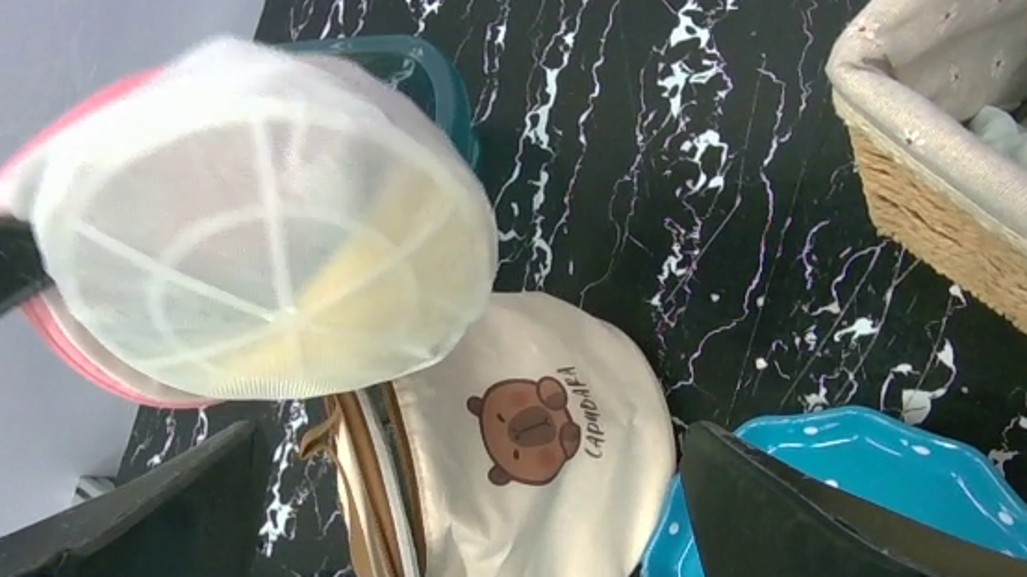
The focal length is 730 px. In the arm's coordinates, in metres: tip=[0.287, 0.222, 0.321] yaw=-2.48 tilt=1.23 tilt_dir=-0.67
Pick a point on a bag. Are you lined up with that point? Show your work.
Bag: at (505, 474)
Going straight down, the gripper lands at: (802, 508)
Gap right in the image: about -0.120 m
Gap up in the image: about 0.019 m
Image right, in the arm's axes = (cos(yaw), sin(yaw)) = (cos(-2.48), sin(-2.48)) = (-0.789, -0.614)
Image up, in the arm's axes = (-sin(yaw), cos(yaw)) = (0.614, -0.789)
Move = gap right * image right + gap up * image up = -0.120 * (-0.789, -0.614) + 0.019 * (0.614, -0.789) = (0.106, 0.059) m
New position = tip + move = (0.287, 0.222) + (0.106, 0.059) = (0.393, 0.281) m
Length of the move = sqrt(0.106^2 + 0.059^2) = 0.121 m
Lined up (within 0.02 m)? 0.121 >= 0.02, so no
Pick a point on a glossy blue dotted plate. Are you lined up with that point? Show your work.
Glossy blue dotted plate: at (929, 479)
Going straight down, the gripper lands at: (802, 508)
Gap right in the image: about 0.062 m
Gap up in the image: about 0.010 m
Image right, in the arm's axes = (cos(yaw), sin(yaw)) = (cos(-2.48), sin(-2.48)) = (-0.789, -0.614)
Image up, in the arm's axes = (-sin(yaw), cos(yaw)) = (0.614, -0.789)
Move = gap right * image right + gap up * image up = 0.062 * (-0.789, -0.614) + 0.010 * (0.614, -0.789) = (-0.043, -0.046) m
New position = tip + move = (0.287, 0.222) + (-0.043, -0.046) = (0.244, 0.176) m
Length of the move = sqrt((-0.043)^2 + (-0.046)^2) = 0.063 m
Lined up (within 0.02 m)? 0.063 >= 0.02, so no
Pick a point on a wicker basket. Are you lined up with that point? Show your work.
Wicker basket: at (959, 38)
Going straight down, the gripper lands at: (802, 508)
Gap right in the image: about 0.105 m
Gap up in the image: about 0.156 m
Image right, in the arm's axes = (cos(yaw), sin(yaw)) = (cos(-2.48), sin(-2.48)) = (-0.789, -0.614)
Image up, in the arm's axes = (-sin(yaw), cos(yaw)) = (0.614, -0.789)
Move = gap right * image right + gap up * image up = 0.105 * (-0.789, -0.614) + 0.156 * (0.614, -0.789) = (0.013, -0.188) m
New position = tip + move = (0.287, 0.222) + (0.013, -0.188) = (0.300, 0.034) m
Length of the move = sqrt(0.013^2 + (-0.188)^2) = 0.188 m
Lined up (within 0.02 m)? 0.188 >= 0.02, so no
